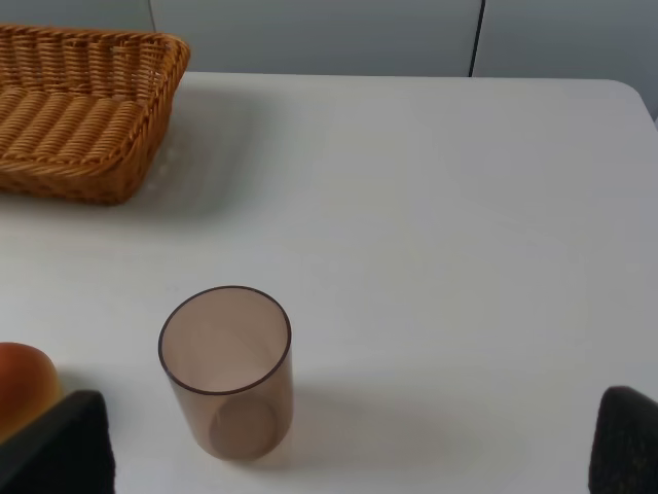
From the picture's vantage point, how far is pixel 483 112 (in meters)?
0.612

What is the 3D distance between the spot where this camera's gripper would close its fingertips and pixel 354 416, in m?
0.287

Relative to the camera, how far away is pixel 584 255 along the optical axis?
48.6cm

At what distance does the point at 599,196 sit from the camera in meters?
0.530

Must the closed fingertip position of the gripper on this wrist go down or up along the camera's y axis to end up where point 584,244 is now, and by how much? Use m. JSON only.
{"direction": "up", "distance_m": 0.036}

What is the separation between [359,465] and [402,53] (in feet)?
1.765

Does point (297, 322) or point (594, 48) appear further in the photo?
point (594, 48)

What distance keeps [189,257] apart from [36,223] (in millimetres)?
137

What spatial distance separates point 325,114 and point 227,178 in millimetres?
128

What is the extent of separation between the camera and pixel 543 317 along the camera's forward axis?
44.6 cm

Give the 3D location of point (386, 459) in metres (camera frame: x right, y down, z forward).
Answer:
(0.036, 0.126, 0.377)

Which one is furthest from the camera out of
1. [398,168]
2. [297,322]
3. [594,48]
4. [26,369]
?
[594,48]

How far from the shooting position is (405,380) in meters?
0.414

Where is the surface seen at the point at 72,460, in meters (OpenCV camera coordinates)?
(-0.042, 0.034, 0.103)

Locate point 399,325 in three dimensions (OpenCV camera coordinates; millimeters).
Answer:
(52, 53, 443)

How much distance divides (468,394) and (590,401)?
7.7cm

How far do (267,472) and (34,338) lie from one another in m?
0.197

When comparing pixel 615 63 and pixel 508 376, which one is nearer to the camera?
pixel 508 376

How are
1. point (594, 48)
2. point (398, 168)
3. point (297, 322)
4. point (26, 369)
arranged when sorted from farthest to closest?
point (594, 48), point (398, 168), point (297, 322), point (26, 369)

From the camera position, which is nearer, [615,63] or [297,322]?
[297,322]

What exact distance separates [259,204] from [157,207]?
86 mm

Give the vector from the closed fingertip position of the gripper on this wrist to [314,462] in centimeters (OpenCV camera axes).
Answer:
(-1.2, 9.7, 25.7)

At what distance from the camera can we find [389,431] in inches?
15.31

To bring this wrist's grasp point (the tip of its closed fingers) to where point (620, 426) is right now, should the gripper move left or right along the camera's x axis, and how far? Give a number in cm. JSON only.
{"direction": "right", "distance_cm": 4.6}

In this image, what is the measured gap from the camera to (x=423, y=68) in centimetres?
77.1

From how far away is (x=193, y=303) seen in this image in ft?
1.108

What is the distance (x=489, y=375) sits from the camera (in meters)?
0.415
